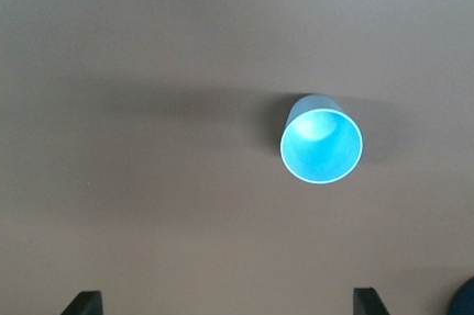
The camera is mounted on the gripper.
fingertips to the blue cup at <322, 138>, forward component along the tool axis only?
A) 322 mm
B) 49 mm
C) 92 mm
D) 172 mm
A)
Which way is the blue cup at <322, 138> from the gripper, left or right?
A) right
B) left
A)
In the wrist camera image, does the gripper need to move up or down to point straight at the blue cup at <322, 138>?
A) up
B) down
A)
